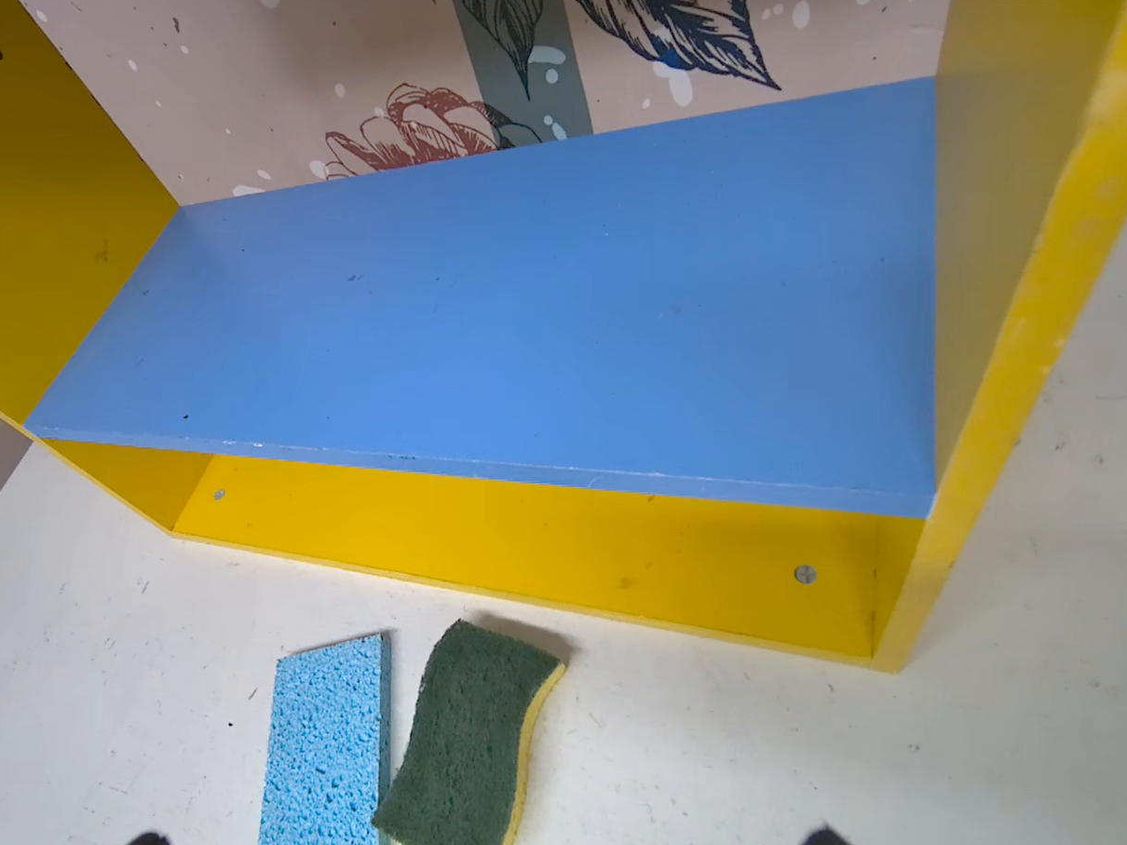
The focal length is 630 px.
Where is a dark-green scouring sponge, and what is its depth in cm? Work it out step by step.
Location: (449, 809)
Edge pixels: (411, 734), (525, 773)
Span in pixels = √((525 − 411)² + (773 − 734)²) = 120 px
Real span ≈ 6.5 cm
Distance = focal length × real span / span in pixels = 630 × 6.5 / 120 = 34.1 cm
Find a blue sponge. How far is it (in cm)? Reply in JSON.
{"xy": [325, 747], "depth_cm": 36.1}
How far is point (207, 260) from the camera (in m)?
0.429
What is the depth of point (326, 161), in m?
0.623
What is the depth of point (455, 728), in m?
0.330
